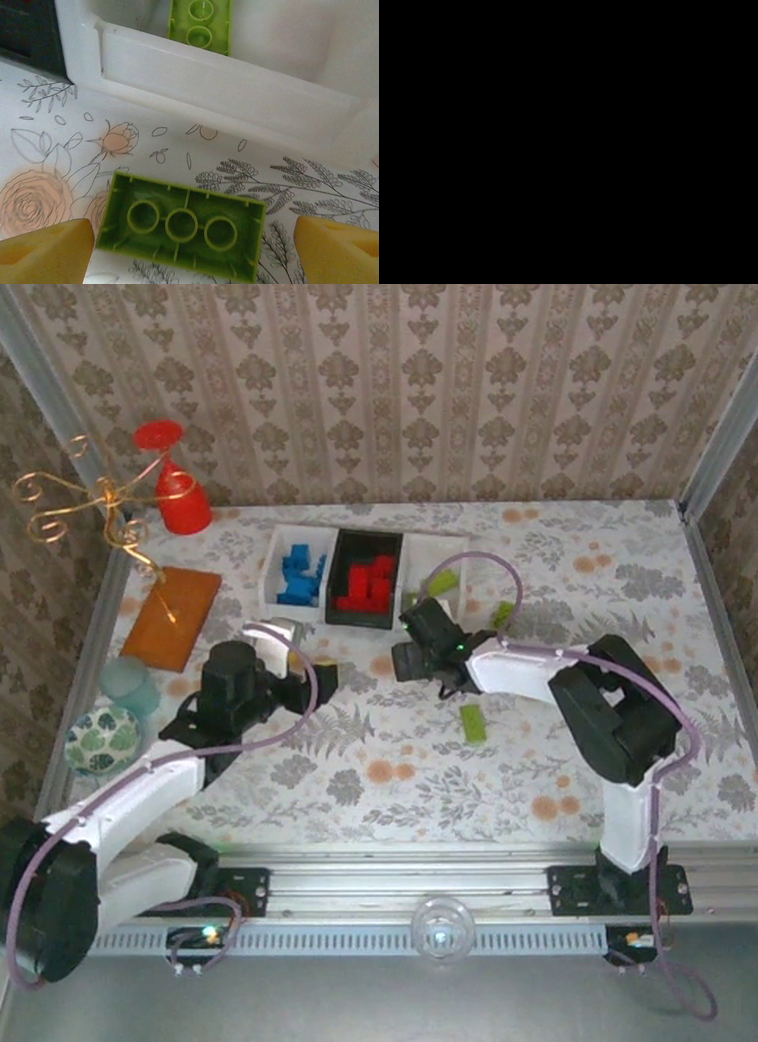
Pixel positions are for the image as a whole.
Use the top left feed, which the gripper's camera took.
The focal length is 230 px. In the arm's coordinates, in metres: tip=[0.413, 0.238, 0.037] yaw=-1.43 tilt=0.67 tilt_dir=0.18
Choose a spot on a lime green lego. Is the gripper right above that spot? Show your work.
Lime green lego: pixel (180, 225)
Where the gripper would land: (194, 228)
Gap right in the image: about -0.007 m
Gap up in the image: about 0.001 m
Image right, in the arm's axes = (cos(yaw), sin(yaw)) = (cos(-1.43), sin(-1.43)) = (0.140, -0.990)
Image up, in the arm's axes = (-sin(yaw), cos(yaw)) = (0.990, 0.140)
Move = gap right * image right + gap up * image up = -0.007 * (0.140, -0.990) + 0.001 * (0.990, 0.140) = (0.000, 0.007) m
Target = tip + move = (0.413, 0.238) + (0.000, 0.007) = (0.413, 0.245) m
Distance to move = sqrt(0.000^2 + 0.007^2) = 0.007 m
Lined up (within 0.02 m)? 0.007 < 0.02, so yes
